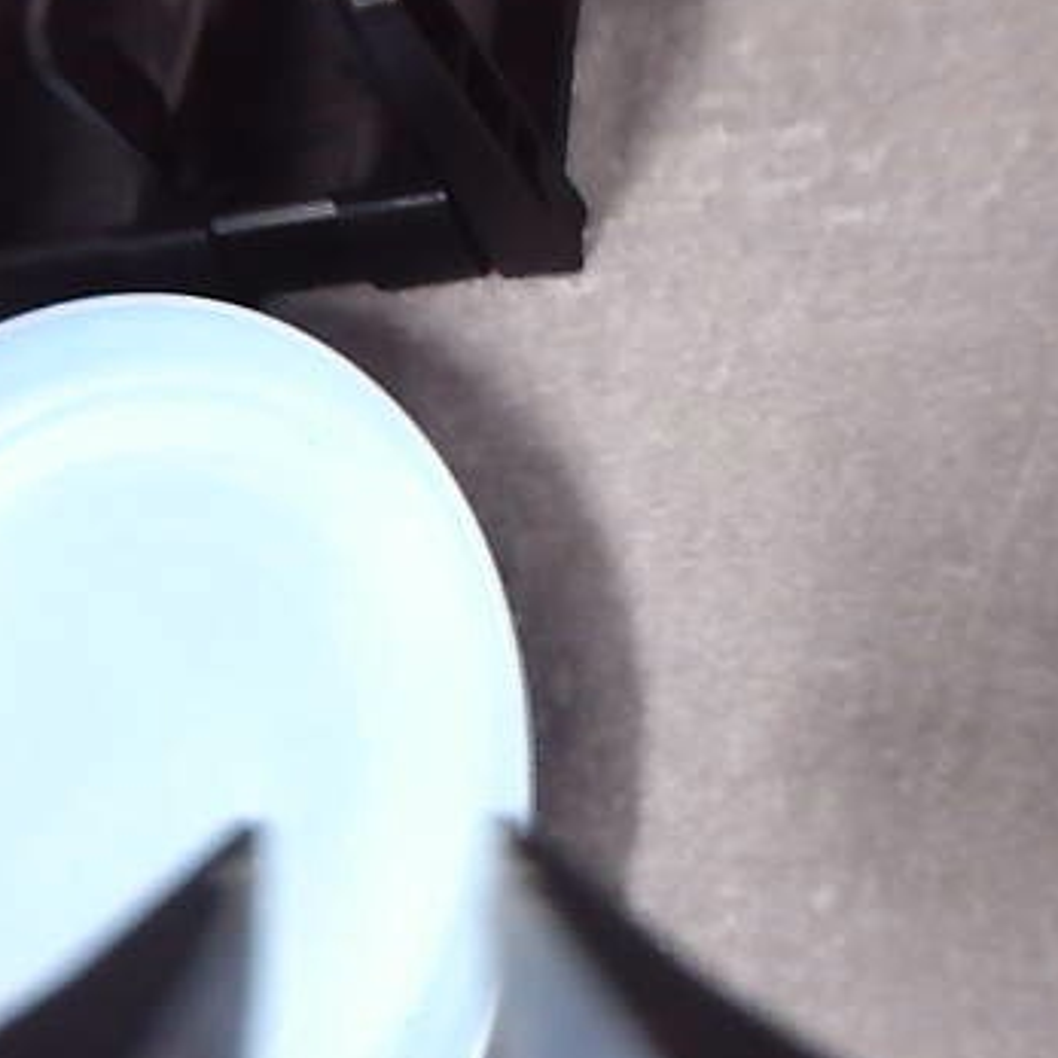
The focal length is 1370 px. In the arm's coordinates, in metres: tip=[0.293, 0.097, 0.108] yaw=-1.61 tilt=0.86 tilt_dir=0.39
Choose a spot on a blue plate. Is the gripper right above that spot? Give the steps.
Blue plate: at (129, 583)
Going straight down, the gripper lands at: (643, 969)
Error right in the image ≈ -0.102 m
Error up in the image ≈ 0.081 m
Image right, in the arm's axes = (cos(yaw), sin(yaw)) = (cos(-1.61), sin(-1.61)) = (-0.039, -0.999)
Image up, in the arm's axes = (-sin(yaw), cos(yaw)) = (0.999, -0.039)
Move = error right * image right + error up * image up = -0.102 * (-0.039, -0.999) + 0.081 * (0.999, -0.039) = (0.085, 0.099) m
Goal = tip + move = (0.293, 0.097) + (0.085, 0.099) = (0.378, 0.196) m
Length of the move = sqrt(0.085^2 + 0.099^2) = 0.130 m
Lined up (within 0.02 m)? 0.130 >= 0.02, so no
